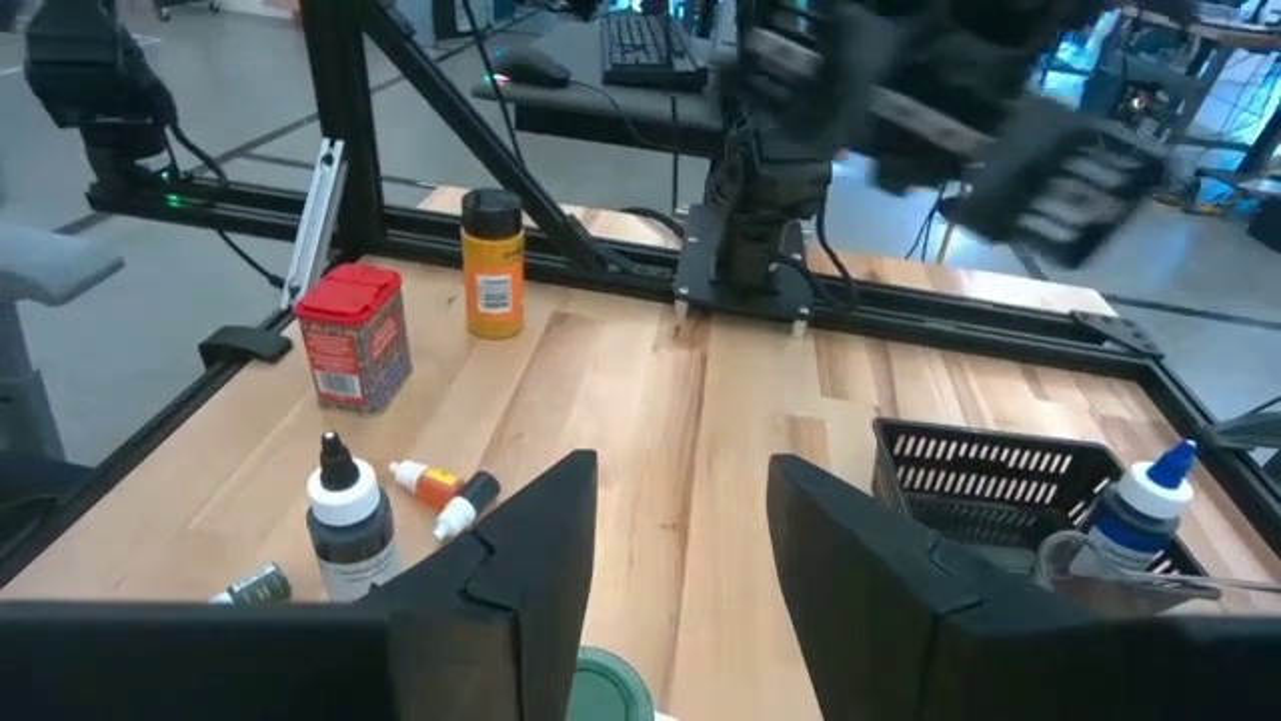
will need to grip the red box seen at <349, 311>, how wide is it
I need it in centimetres. Roughly is fine.
7 centimeters
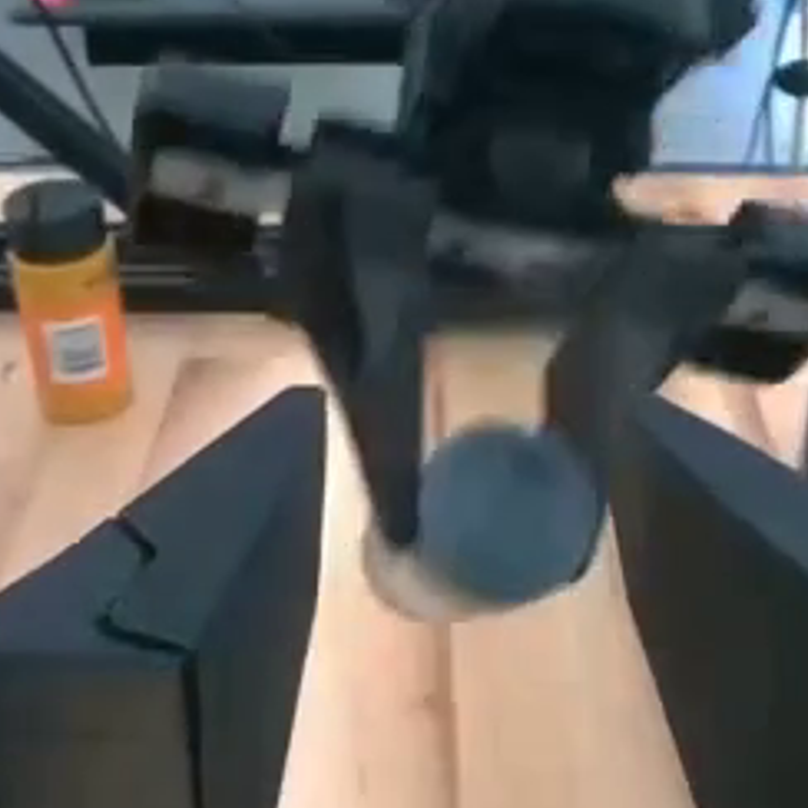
will need to grip the bottle seen at <61, 259>, how wide is it
I need it in centimetres. Roughly is fine.
5 centimeters
